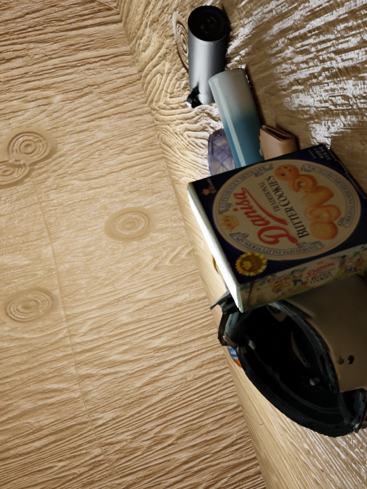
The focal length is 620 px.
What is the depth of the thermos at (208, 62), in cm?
113.5
